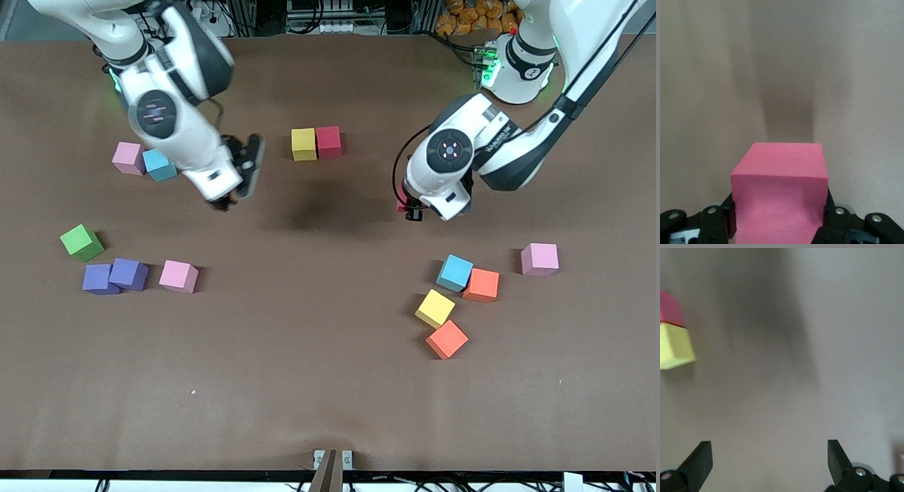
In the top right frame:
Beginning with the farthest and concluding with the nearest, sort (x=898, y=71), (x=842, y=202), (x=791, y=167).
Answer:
(x=842, y=202) → (x=898, y=71) → (x=791, y=167)

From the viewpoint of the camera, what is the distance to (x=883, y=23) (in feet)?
0.671

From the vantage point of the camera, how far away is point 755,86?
0.862 feet

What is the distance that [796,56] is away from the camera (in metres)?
0.239

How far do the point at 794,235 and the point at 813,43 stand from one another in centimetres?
19.9

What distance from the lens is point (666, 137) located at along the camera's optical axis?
324 millimetres

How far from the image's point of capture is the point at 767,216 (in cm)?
12.3

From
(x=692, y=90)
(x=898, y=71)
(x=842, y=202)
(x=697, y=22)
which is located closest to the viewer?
(x=898, y=71)

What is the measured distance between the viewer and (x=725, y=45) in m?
0.267

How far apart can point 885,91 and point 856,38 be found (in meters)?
0.068

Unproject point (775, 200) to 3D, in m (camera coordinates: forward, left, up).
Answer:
(0.121, 0.004, -0.048)

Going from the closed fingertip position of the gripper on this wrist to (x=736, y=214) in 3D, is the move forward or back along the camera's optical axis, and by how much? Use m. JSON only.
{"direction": "back", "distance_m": 0.034}

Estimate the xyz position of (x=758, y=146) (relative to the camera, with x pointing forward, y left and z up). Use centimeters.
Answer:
(17.0, 2.0, -2.1)

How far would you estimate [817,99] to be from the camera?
0.240m

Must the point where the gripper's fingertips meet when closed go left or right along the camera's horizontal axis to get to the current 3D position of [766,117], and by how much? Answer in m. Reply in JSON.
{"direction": "left", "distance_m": 0.021}

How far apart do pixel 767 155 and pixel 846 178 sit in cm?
14.1

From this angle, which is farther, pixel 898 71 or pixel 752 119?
pixel 752 119

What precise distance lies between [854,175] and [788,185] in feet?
0.504

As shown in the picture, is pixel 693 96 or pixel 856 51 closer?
pixel 856 51

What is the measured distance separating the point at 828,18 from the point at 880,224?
0.692ft

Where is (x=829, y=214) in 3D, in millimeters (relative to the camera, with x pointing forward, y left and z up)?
(110, -27, -53)

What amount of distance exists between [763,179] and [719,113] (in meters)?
0.191

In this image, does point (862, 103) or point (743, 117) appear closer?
point (862, 103)

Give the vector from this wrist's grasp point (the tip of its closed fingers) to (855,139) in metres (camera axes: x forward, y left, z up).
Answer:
(0.070, -0.089, 0.043)

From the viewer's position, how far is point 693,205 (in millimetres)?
332

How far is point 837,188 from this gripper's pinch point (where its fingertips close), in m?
0.115

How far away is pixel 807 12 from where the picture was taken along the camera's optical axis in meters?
0.227
